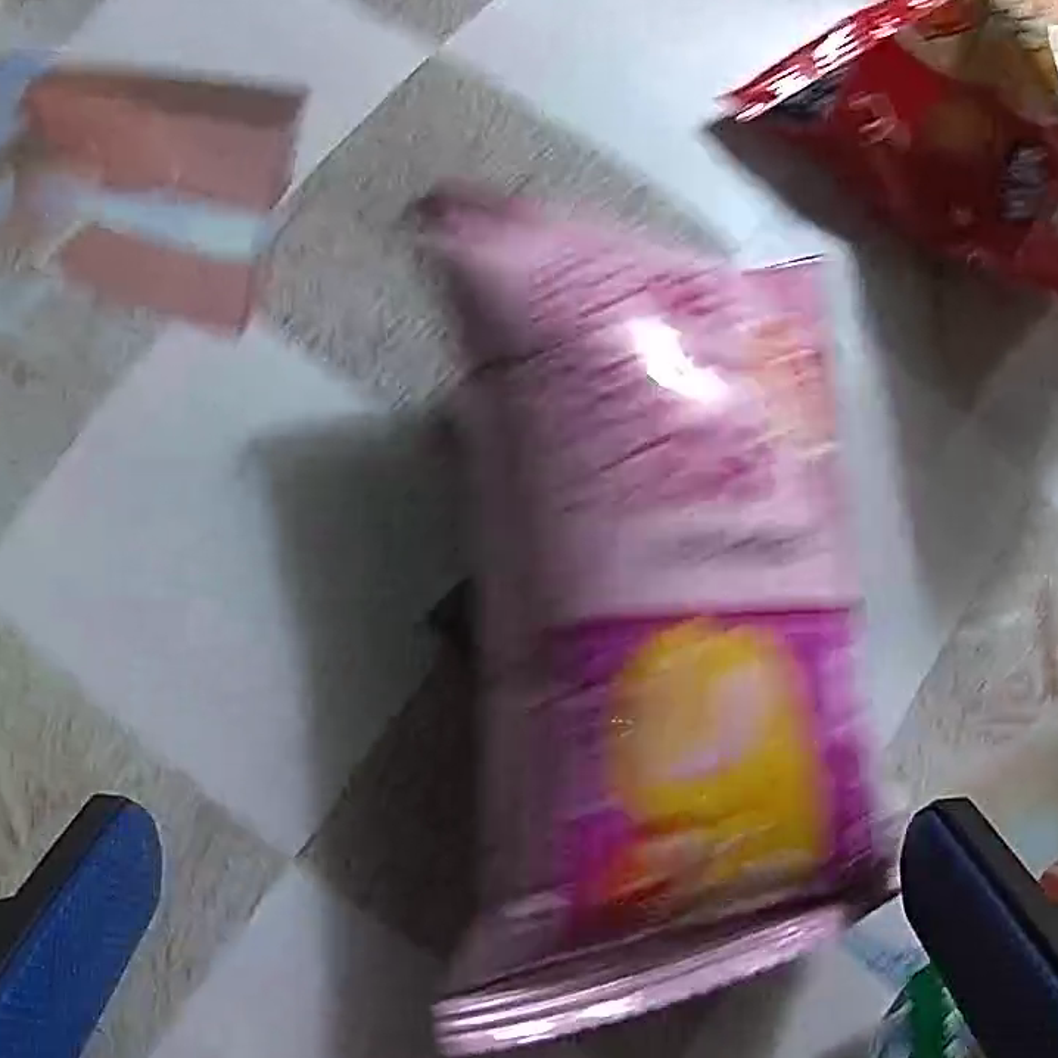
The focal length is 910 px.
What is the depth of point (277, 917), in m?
0.122
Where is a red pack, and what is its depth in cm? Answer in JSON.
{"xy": [999, 118], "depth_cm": 12.8}
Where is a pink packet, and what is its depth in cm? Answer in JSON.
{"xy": [672, 731], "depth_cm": 9.7}
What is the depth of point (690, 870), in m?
0.096
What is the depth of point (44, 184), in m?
0.137
